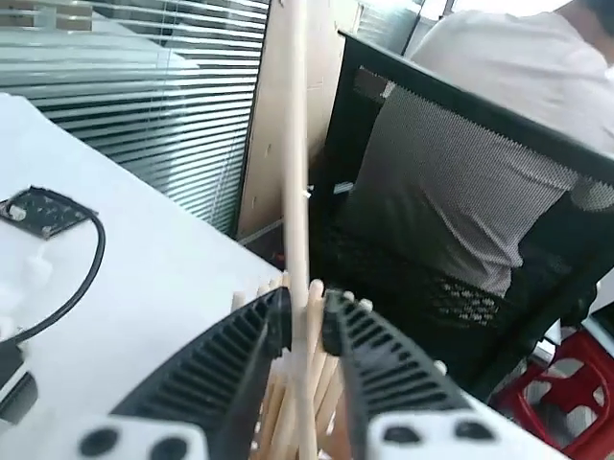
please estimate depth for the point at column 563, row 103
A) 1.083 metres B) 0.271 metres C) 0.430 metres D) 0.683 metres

D

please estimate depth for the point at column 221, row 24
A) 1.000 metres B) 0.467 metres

A

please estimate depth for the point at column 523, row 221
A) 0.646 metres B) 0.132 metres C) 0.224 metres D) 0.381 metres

A

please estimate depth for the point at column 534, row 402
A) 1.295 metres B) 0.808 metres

A

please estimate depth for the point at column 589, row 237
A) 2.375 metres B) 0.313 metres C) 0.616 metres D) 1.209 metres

C

